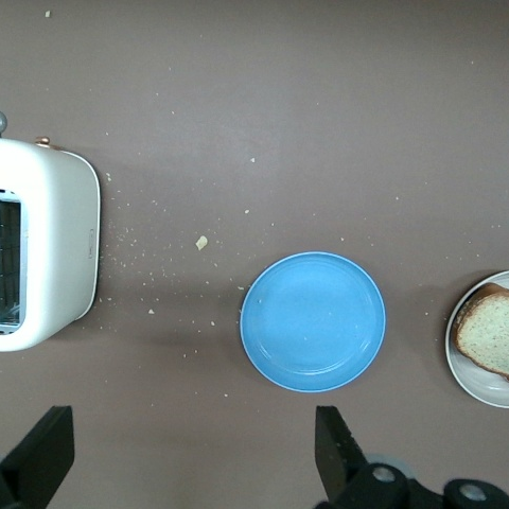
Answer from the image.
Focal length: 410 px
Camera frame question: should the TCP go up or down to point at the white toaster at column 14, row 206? up
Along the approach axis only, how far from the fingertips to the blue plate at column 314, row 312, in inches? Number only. 16.1
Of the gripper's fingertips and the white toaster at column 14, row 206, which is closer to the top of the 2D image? the white toaster at column 14, row 206
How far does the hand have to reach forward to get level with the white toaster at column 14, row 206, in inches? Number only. 10.7
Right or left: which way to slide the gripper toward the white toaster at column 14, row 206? left
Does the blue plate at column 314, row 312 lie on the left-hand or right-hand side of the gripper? right
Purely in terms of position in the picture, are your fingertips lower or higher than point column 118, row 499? higher
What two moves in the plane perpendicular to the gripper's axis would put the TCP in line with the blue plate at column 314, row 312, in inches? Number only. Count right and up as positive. 5.5, -1.9
